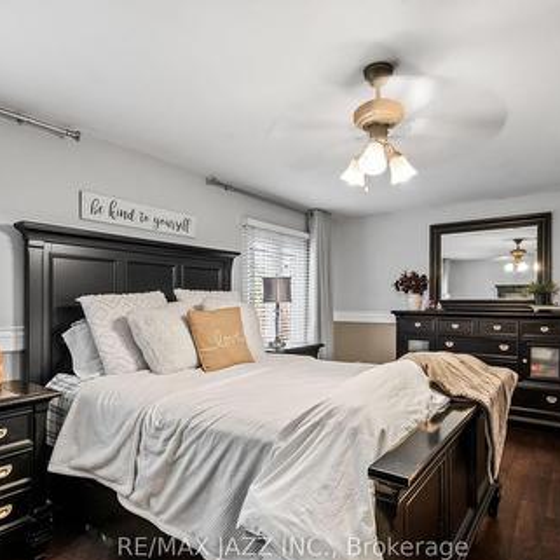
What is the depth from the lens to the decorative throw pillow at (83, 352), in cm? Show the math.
Opposite edges: (72, 323), (91, 378)
Real size across the view ≈ 34.1 cm
Size in the image = √((91 - 72)² + (378 - 323)²) = 58 px
Focal length ≈ 400 px
Depth = focal length × real size / size in the image = 400 × 34.1 / 58 = 235.2 cm
